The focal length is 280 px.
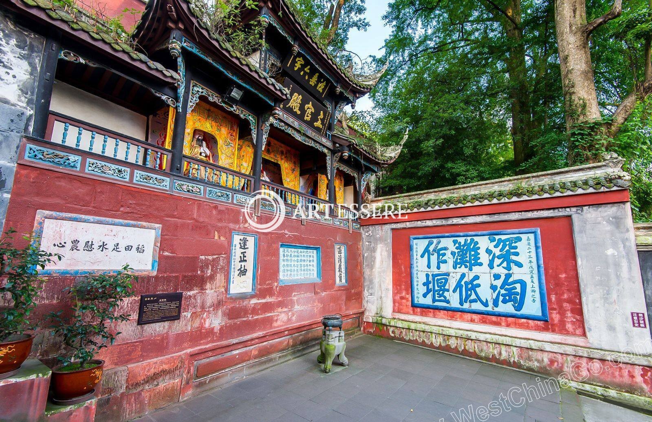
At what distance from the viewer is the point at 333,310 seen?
247 inches

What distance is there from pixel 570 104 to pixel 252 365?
946cm

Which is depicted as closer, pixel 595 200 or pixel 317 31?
pixel 595 200

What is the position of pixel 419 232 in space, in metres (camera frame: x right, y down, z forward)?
(2.24, 0.51, 6.73)

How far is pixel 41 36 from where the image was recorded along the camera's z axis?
291cm

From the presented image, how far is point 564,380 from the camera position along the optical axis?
460 cm

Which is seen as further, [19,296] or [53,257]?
[53,257]

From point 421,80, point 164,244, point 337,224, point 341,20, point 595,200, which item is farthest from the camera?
point 341,20

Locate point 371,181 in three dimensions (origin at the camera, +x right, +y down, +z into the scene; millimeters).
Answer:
(1623, -1058, 10133)

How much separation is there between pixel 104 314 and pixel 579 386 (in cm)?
663

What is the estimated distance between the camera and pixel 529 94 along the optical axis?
387 inches

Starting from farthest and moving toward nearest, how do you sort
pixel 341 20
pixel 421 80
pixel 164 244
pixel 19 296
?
1. pixel 341 20
2. pixel 421 80
3. pixel 164 244
4. pixel 19 296

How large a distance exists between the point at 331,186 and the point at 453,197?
280 centimetres

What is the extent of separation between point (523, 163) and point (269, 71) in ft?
26.8

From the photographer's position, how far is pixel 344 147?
7.12 meters

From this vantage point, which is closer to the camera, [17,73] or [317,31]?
[17,73]

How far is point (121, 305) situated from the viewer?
120 inches

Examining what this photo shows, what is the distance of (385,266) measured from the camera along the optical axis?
23.4 ft

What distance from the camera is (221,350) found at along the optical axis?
3986mm

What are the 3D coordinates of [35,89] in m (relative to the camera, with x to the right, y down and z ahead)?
(-2.92, -1.22, 2.82)

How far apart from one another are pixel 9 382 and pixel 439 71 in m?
12.6

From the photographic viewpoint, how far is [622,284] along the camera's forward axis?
4402mm

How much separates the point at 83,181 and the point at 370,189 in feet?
25.1
